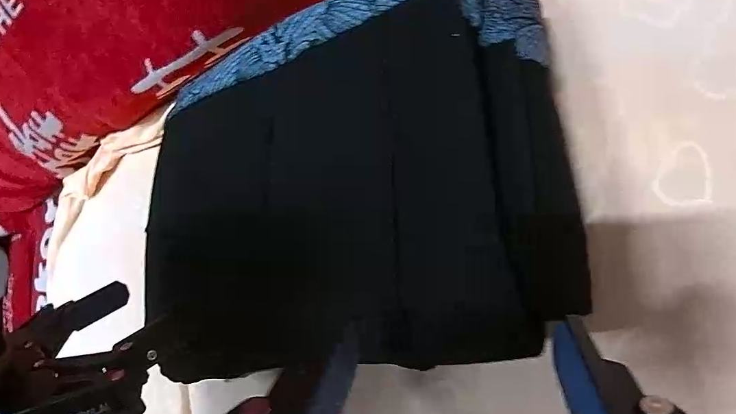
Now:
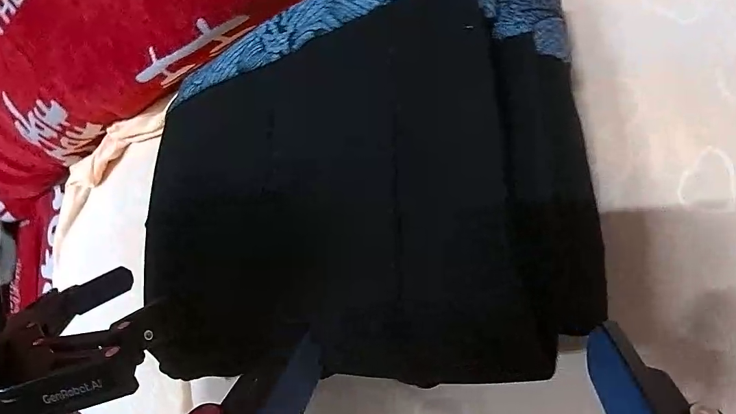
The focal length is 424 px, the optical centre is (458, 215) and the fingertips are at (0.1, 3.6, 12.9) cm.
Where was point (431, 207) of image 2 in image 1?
[423, 204]
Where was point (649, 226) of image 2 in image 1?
[629, 220]
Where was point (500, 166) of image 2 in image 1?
[486, 164]
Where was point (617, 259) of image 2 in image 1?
[600, 253]
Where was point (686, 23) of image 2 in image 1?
[662, 26]
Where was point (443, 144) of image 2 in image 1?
[433, 145]
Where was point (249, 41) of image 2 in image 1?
[246, 51]
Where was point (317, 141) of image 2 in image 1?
[314, 146]
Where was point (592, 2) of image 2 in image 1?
[572, 9]
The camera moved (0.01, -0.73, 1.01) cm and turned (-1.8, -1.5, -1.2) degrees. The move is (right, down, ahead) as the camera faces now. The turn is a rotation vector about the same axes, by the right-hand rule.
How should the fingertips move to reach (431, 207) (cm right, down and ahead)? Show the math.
Same point in image 1: (423, 204)
Lens distortion: small
With the camera's turn undone = (423, 204) rotated by (1.8, 1.5, 1.2) degrees = (434, 190)
Disparity in y = 190 - 207 = -17 px
Pixels from centre = 190 - 215 = -25 px
Depth = (focal length * move down - pixels from centre * move ahead) / disparity = (424 * (-0.73) - (-25) * 1.01) / (-17) = (-309.52 - (-25.25)) / (-17) = -284.27 / (-17) = 16.7 cm
Right of the camera = (x - centre x) * depth / focal length = (431 - 458) * 16.7 / 424 = -1.1 cm
Down from the camera = (y - centre y) * depth / focal length = (207 - 215) * 16.7 / 424 = -0.3 cm
Offset = (right, down, depth) - fingertips = (-1.1, -0.3, 16.7) - (0.1, 3.6, 12.9) = (-1.2, -3.9, 3.8) cm
Between the fingers? no
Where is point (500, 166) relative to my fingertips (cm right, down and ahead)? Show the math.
Same point in image 1: (486, 164)
Lens distortion: small
With the camera's turn undone = (486, 164) rotated by (1.8, 1.5, 1.2) degrees = (499, 151)
Disparity in y = 151 - 166 = -15 px
Pixels from centre = 151 - 215 = -64 px
Depth = (focal length * move down - pixels from centre * move ahead) / disparity = (424 * (-0.73) - (-64) * 1.01) / (-15) = (-309.52 - (-64.64)) / (-15) = -244.88 / (-15) = 16.3 cm
Right of the camera = (x - centre x) * depth / focal length = (500 - 458) * 16.3 / 424 = 1.6 cm
Down from the camera = (y - centre y) * depth / focal length = (166 - 215) * 16.3 / 424 = -1.9 cm
Offset = (right, down, depth) - fingertips = (1.6, -1.9, 16.3) - (0.1, 3.6, 12.9) = (1.5, -5.5, 3.4) cm
Between the fingers? no
